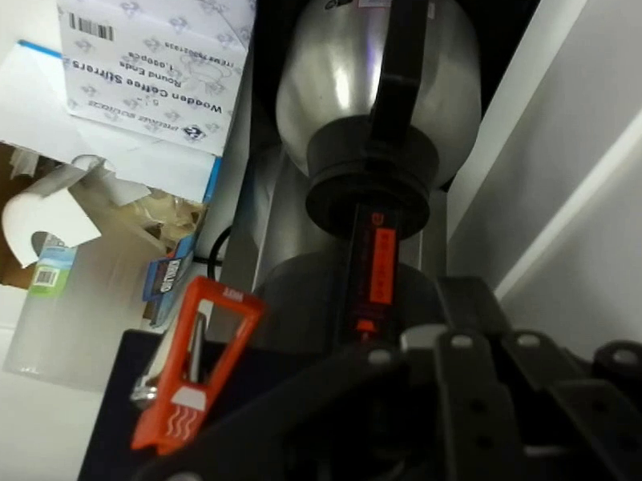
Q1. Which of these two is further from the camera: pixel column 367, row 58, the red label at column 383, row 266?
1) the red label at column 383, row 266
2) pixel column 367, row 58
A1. 2

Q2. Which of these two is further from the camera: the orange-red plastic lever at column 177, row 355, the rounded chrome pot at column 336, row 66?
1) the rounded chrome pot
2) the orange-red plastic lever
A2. 1

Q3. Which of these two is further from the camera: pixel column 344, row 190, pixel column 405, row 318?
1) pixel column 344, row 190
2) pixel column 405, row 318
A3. 1

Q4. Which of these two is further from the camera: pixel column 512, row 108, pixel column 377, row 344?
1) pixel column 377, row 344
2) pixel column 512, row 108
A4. 2

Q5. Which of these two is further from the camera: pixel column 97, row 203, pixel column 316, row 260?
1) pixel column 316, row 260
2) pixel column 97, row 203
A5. 2

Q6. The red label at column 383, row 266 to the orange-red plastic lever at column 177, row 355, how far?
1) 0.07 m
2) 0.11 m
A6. 2

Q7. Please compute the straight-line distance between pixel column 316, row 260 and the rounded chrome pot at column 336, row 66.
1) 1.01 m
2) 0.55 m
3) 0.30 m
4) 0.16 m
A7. 4

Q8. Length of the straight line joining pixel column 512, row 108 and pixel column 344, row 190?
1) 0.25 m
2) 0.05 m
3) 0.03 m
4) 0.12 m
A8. 1

